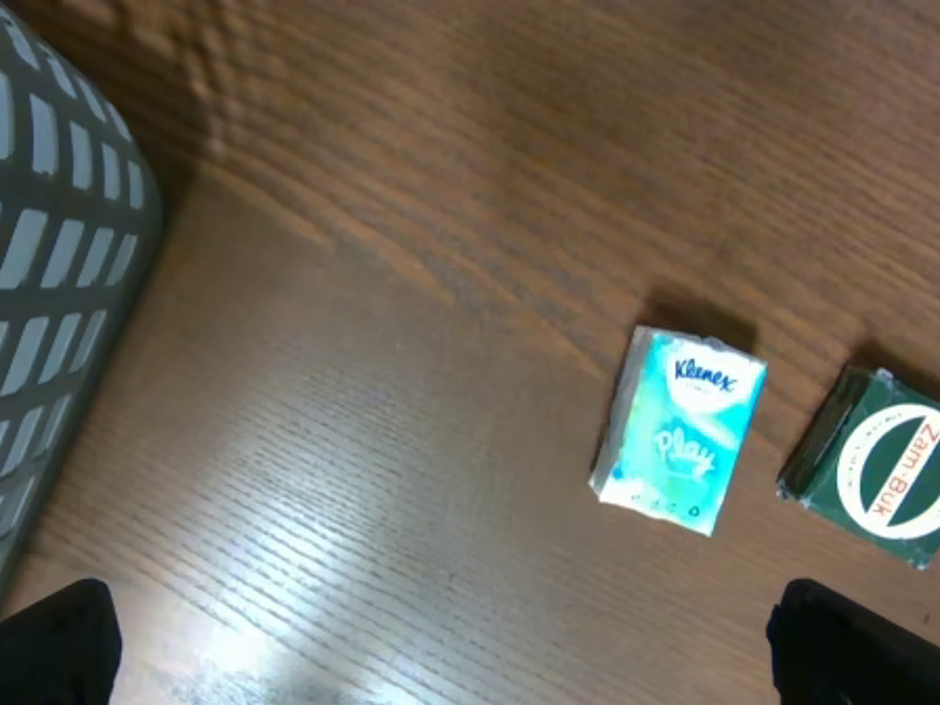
- From the jaws, how far left or right is the small teal packet near (691, 385)? Use a full sentence.
- Seen from the wrist camera, the small teal packet near (691, 385) is offset from the fingertips by 10.2 cm to the right.
- If the end effector travels 39 cm straight along where it's pointed, does it stop short of the small teal packet near (691, 385)? (yes/no)
- no
- How far sideways must you move the gripper to be aligned with the dark green box near (890, 462)? Use a full sentence.
- The horizontal offset in the image from the tool tip to the dark green box near (890, 462) is 18.6 cm to the right.
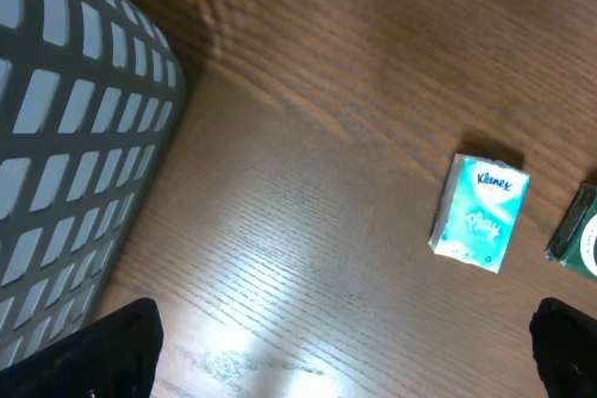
- From the jaws, how far left or right is the grey slatted basket near (73, 88)? Use a full sentence.
- Seen from the wrist camera, the grey slatted basket near (73, 88) is offset from the fingertips by 10.8 cm to the left.
- If the end effector travels 20 cm straight along where it's pointed, does it stop short of the grey slatted basket near (73, 88)? (yes/no)
- no
- How far sideways must you move the gripper to be aligned with the teal tissue packet near (486, 185)? Use a full sentence.
- The horizontal offset in the image from the tool tip to the teal tissue packet near (486, 185) is 10.2 cm to the right.
